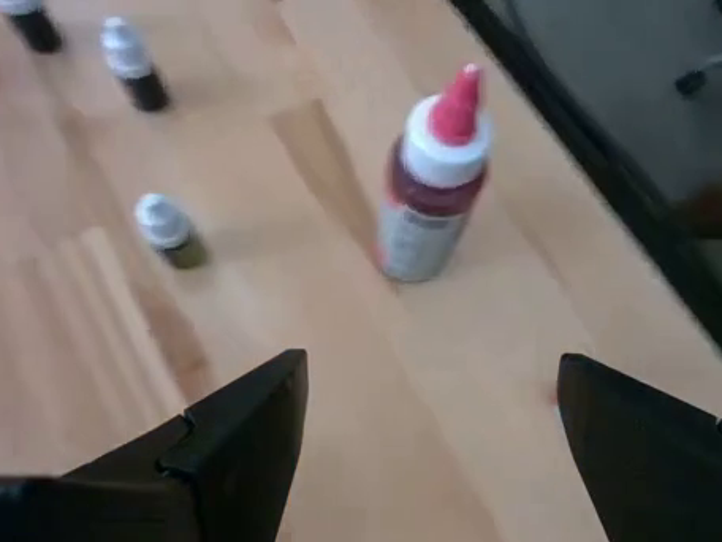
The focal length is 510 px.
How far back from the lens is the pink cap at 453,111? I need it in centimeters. About 15 cm
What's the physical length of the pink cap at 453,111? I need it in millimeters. About 21 mm
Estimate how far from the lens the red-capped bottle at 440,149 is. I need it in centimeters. About 16 cm
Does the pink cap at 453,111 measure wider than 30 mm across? No
